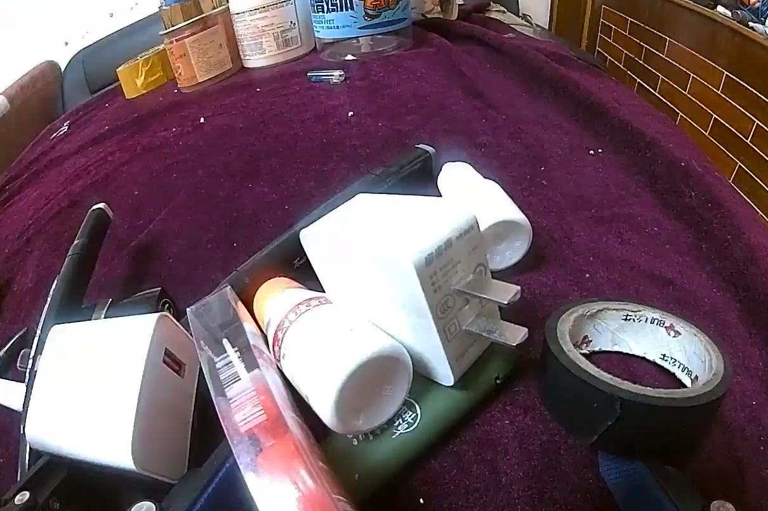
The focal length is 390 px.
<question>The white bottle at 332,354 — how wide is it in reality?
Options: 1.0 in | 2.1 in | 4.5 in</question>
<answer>1.0 in</answer>
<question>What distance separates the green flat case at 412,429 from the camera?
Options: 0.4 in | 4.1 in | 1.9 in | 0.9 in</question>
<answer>4.1 in</answer>
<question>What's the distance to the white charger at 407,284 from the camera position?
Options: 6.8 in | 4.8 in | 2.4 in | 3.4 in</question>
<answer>3.4 in</answer>
